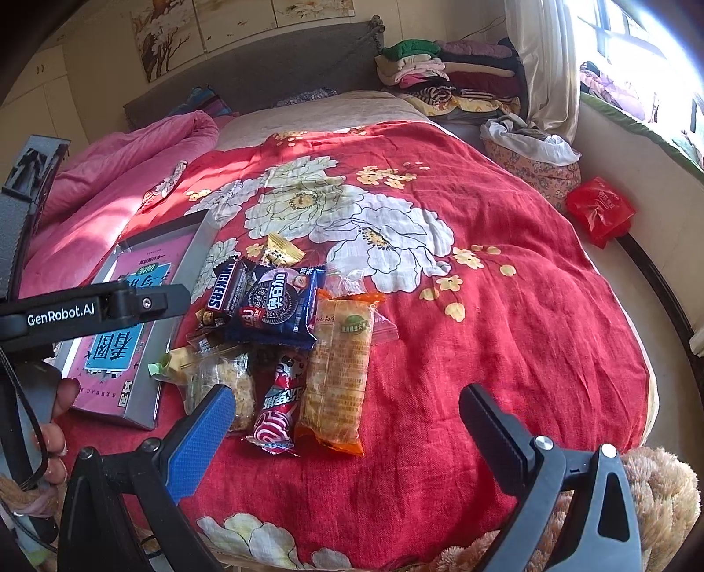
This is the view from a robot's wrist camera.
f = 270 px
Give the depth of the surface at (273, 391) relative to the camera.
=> About 167 mm
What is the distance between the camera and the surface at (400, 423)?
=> About 152 mm
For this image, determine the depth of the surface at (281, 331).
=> About 166 mm
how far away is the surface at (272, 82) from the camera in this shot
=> About 1365 mm
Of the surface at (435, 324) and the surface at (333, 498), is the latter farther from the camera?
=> No
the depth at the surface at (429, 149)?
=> About 421 mm
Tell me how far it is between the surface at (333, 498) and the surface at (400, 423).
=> About 64 mm
